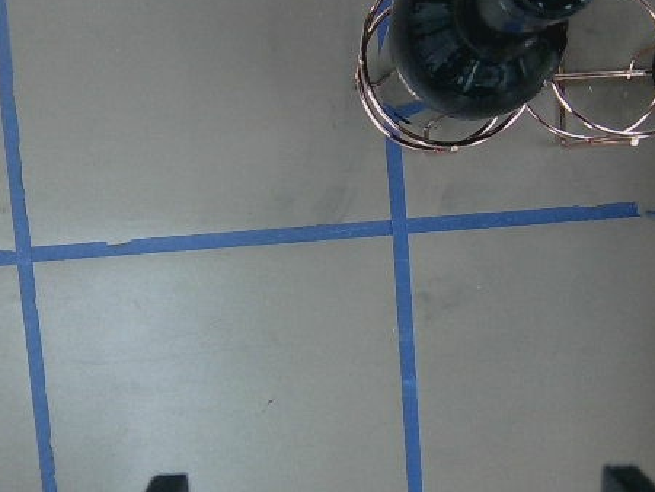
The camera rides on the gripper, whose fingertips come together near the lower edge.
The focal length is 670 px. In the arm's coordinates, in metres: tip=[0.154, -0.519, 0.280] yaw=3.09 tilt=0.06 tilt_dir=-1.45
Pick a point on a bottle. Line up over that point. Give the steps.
Bottle: at (481, 10)
Spot straight below the gripper: (366, 312)
Error right in the image ≈ 0.034 m
Error up in the image ≈ 0.128 m
Image right, in the arm's axes = (cos(yaw), sin(yaw)) = (cos(3.09), sin(3.09)) = (-0.999, 0.052)
Image up, in the arm's axes = (-sin(yaw), cos(yaw)) = (-0.052, -0.999)
Move = error right × image right + error up × image up = 0.034 × (-0.999, 0.052) + 0.128 × (-0.052, -0.999) = (-0.041, -0.126) m
Goal = tip + move = (0.154, -0.519) + (-0.041, -0.126) = (0.113, -0.645) m
Distance to move = √((-0.041)² + (-0.126)²) = 0.133 m
Already lined up (within 0.02 m)? 0.133 ≥ 0.02, so no
